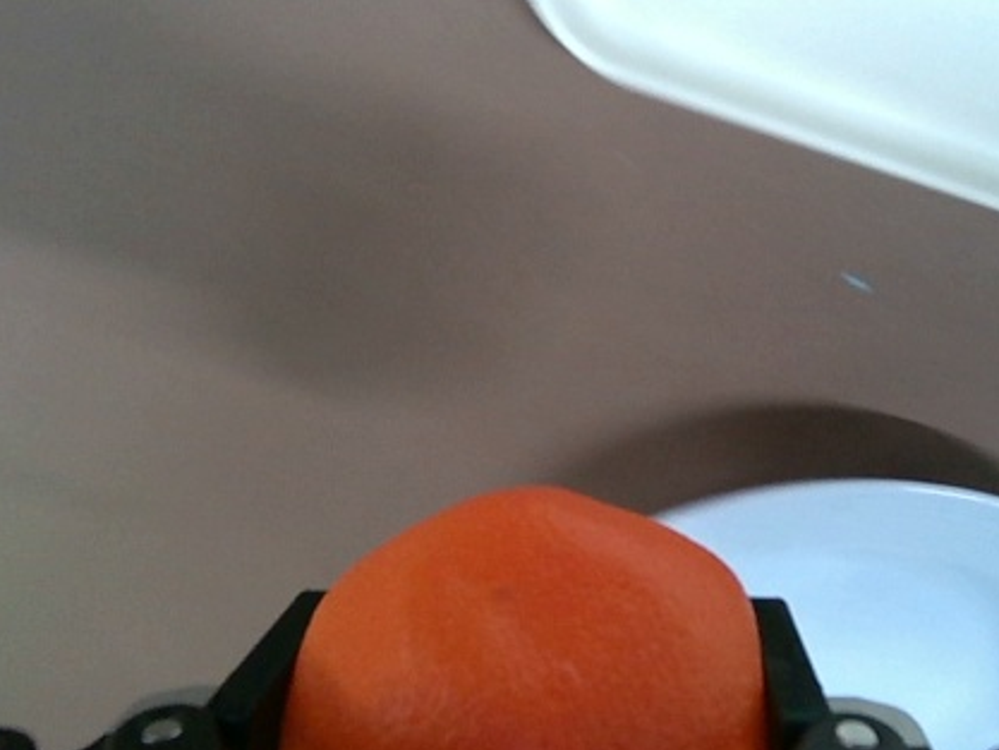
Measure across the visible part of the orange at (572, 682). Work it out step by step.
Real span ~ 6.3 cm
Edges: (293, 682), (763, 682)
Apparent span = 763 - 293 = 470 px
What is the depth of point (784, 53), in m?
0.214
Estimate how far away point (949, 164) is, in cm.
22.6
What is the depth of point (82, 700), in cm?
36.0
